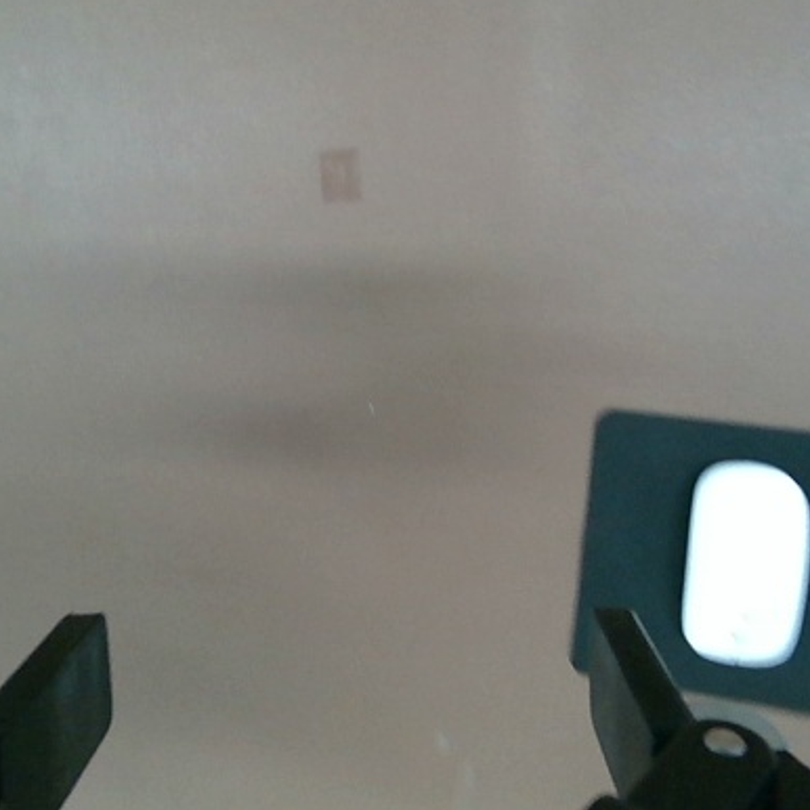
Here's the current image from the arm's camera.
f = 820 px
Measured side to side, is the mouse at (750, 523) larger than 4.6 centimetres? yes
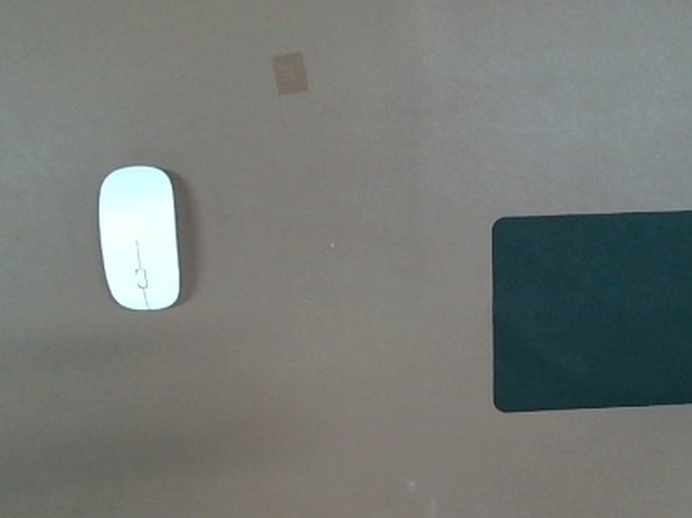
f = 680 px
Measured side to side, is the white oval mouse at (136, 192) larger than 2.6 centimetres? yes
